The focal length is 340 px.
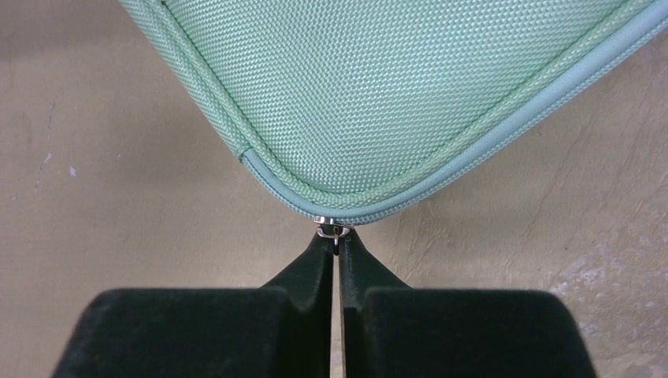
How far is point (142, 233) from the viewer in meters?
0.23

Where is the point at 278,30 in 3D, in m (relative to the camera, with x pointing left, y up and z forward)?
(0.020, 0.053, 0.110)

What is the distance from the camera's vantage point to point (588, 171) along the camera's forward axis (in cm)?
18.4

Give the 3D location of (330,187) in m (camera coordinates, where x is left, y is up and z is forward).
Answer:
(0.003, 0.003, 0.114)

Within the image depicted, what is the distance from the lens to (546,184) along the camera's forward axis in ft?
0.62

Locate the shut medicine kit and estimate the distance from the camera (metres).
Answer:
(395, 94), 0.107 metres

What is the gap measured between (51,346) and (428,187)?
0.30 m

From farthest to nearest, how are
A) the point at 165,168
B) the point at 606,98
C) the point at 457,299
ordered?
the point at 165,168 → the point at 606,98 → the point at 457,299

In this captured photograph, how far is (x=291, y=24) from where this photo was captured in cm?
11.0

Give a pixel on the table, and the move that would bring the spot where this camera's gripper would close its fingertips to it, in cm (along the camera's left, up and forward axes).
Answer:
(118,196), offset (14.9, 1.4, 8.0)

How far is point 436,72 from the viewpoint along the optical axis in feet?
0.34

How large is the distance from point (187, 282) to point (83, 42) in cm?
17.5

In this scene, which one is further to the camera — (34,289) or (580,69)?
(34,289)

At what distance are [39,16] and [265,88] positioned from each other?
23.1cm

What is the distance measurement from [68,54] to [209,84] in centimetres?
18.9

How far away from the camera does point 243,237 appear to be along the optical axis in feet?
0.71

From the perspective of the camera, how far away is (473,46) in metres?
0.10

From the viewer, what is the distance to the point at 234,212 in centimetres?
21.8

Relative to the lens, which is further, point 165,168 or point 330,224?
point 165,168
